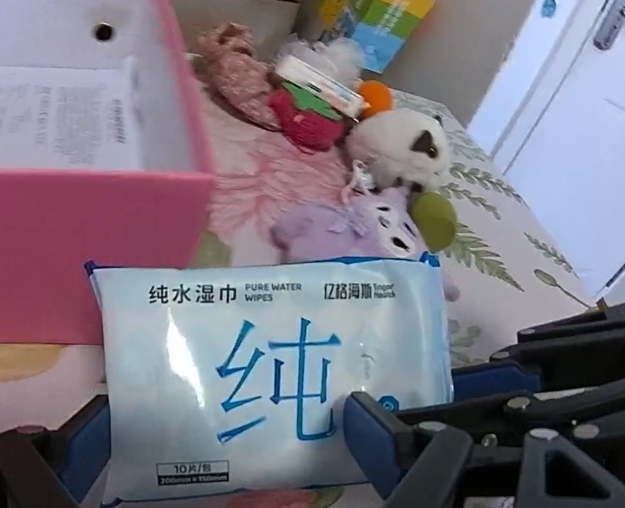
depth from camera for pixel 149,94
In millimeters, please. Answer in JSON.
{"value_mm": 324}

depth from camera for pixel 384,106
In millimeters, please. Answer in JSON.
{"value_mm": 495}

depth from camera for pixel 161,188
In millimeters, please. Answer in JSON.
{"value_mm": 174}

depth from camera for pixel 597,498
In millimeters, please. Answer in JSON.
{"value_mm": 72}

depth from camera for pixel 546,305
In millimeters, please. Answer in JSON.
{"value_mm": 416}

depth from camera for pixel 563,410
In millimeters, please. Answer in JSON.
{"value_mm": 129}

